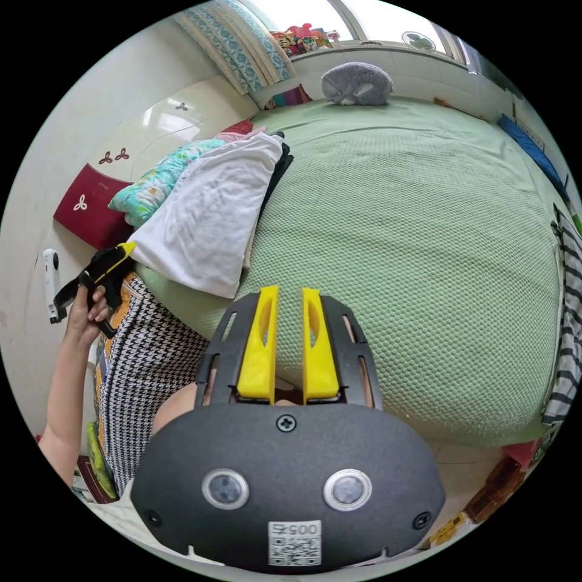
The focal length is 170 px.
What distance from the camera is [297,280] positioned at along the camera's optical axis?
253 mm

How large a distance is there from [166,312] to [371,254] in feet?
2.366

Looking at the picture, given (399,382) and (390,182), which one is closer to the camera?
(399,382)

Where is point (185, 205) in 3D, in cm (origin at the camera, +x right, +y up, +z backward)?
(-24.0, 19.3, -30.3)

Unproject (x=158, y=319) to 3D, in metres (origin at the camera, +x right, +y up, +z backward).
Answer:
(-0.531, -0.105, -0.539)

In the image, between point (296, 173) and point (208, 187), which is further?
point (296, 173)

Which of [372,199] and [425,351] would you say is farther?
[372,199]

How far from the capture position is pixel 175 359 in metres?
0.614

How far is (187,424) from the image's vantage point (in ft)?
0.130

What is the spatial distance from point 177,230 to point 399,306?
1.376 feet

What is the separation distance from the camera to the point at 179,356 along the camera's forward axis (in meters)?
0.628

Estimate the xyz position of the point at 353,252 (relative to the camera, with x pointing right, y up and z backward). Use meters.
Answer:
(0.092, 0.060, -0.240)

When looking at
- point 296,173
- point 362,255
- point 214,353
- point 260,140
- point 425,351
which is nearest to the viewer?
point 214,353

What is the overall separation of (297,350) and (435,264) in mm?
228

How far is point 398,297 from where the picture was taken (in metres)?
0.190

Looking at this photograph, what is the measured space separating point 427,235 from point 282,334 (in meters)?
0.264

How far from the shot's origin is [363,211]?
10.04 inches

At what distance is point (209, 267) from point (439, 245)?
378mm

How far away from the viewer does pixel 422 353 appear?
0.155 meters

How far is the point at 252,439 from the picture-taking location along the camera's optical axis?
39 mm

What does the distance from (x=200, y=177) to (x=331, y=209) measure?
31.3cm

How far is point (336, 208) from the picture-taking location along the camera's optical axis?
278 millimetres

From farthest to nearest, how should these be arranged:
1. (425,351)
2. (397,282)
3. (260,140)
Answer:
(260,140) > (397,282) > (425,351)
